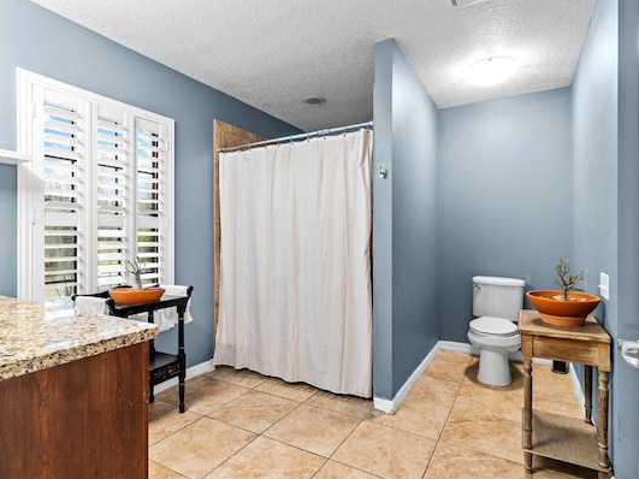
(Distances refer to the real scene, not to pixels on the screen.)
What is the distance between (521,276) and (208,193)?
2.94 metres

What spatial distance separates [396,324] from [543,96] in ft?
8.17

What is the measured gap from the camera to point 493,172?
3.52 m

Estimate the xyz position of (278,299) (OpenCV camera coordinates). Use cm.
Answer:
(-33, 48, 295)

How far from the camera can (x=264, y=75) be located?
9.80 ft

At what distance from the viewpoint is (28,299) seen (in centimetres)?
203

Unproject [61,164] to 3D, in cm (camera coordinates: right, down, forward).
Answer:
(-154, -45, 221)

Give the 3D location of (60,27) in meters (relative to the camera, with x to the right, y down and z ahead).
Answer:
(-1.53, -1.25, 2.19)

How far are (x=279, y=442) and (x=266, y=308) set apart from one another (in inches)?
43.4

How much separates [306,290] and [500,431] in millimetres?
1551

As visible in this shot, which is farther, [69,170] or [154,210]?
[154,210]

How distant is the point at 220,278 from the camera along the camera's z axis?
3.24m

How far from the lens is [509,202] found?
11.4ft

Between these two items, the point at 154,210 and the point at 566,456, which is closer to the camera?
the point at 566,456

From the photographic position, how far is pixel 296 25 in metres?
2.30

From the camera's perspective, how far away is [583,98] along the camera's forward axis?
2.52m

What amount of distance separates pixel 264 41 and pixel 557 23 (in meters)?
1.84

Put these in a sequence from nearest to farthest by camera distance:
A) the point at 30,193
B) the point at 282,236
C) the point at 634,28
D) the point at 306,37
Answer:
the point at 634,28, the point at 30,193, the point at 306,37, the point at 282,236

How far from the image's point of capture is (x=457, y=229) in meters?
3.70

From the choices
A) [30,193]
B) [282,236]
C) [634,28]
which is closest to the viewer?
[634,28]

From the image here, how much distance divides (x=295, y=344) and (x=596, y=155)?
91.7 inches

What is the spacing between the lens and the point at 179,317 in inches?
99.0
